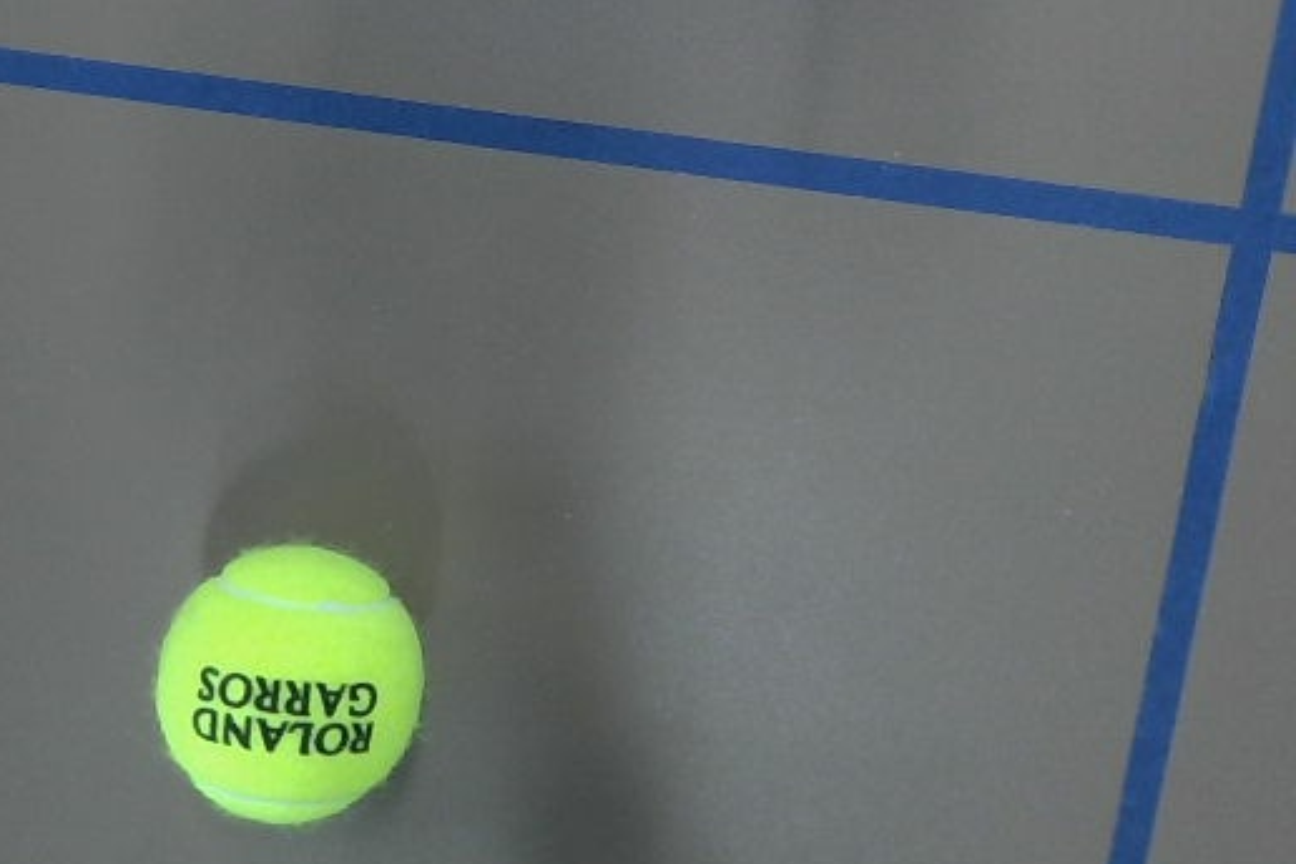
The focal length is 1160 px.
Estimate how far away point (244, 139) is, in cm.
33.0
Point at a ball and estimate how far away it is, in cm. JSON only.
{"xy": [287, 689], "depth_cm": 27.6}
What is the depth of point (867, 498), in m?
0.319
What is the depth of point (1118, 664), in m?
0.315
